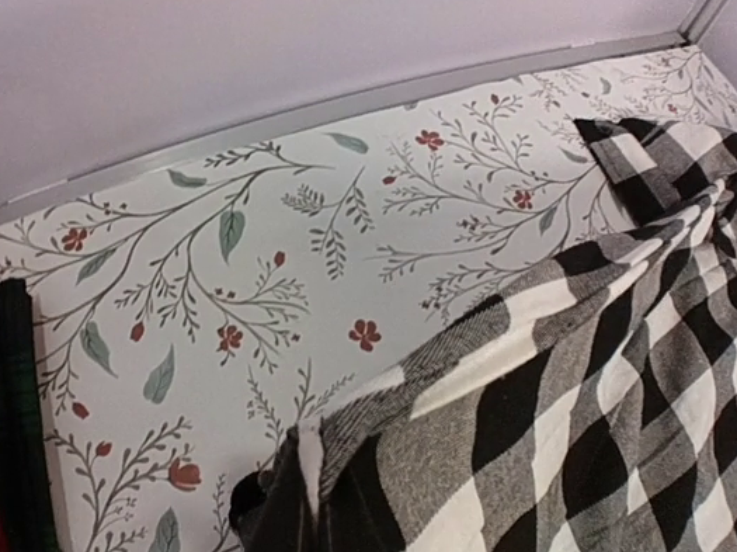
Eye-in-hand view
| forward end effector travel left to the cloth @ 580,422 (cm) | 8.4 |
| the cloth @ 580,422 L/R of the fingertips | right |
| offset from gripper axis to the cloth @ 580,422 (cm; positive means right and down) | (14.1, 9.9) |
